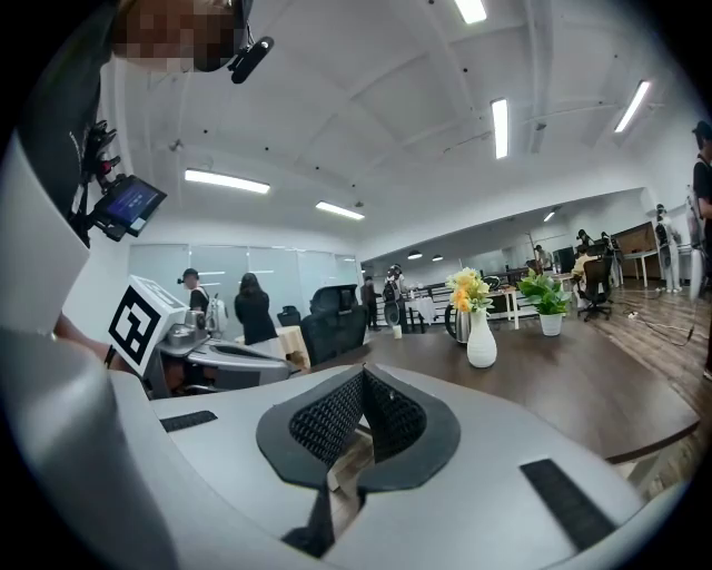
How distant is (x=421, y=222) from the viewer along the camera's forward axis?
3890 mm

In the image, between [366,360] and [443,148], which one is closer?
[366,360]

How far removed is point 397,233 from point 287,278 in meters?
2.98

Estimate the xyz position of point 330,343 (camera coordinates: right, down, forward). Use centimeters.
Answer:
(-19.4, 36.2, 100.2)

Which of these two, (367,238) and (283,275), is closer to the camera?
(283,275)

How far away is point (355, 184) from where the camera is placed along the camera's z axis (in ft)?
11.74

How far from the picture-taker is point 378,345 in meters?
0.99

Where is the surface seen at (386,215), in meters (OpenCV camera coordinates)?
(0.674, -1.931, 4.474)

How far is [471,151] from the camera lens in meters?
2.52

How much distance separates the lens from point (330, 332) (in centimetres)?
99.2

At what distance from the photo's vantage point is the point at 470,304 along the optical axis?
449 millimetres

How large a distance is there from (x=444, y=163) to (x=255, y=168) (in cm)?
380.9

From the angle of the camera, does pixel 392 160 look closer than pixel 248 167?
No

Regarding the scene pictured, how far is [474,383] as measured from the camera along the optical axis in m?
0.41

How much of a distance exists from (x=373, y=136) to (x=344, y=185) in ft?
4.36

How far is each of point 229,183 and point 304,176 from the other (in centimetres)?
157.0

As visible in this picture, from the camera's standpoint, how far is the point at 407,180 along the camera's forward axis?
359.8 centimetres
